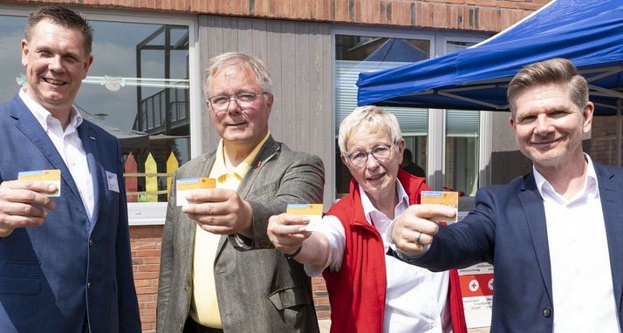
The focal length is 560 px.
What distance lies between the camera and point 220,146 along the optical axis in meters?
2.12

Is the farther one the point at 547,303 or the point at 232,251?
the point at 232,251

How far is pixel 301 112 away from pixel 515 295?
4187mm

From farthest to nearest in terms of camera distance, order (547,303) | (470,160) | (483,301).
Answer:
(470,160) > (483,301) > (547,303)

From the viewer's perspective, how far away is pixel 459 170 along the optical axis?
253 inches

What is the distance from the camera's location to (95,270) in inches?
72.1

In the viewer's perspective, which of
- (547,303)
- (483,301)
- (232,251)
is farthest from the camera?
(483,301)

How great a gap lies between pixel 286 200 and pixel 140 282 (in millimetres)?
3826

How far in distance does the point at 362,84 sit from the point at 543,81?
11.3 feet

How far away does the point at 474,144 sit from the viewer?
6.50 m

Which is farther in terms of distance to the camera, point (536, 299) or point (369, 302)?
point (369, 302)

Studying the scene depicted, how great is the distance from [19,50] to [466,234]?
469cm

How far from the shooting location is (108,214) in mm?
1917

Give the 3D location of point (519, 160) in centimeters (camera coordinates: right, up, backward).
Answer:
(243, 7, -645)

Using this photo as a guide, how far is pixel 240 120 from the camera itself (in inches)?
75.1

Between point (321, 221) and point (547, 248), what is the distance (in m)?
0.71

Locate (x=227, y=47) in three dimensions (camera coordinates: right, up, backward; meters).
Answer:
(-0.81, 1.14, -5.40)

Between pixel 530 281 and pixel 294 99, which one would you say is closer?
pixel 530 281

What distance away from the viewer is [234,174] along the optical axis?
6.52ft

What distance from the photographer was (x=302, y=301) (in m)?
1.90

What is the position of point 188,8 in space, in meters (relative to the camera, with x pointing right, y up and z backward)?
(-1.14, 1.47, -5.24)

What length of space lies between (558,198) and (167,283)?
1.43 m

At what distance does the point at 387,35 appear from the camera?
19.7 feet
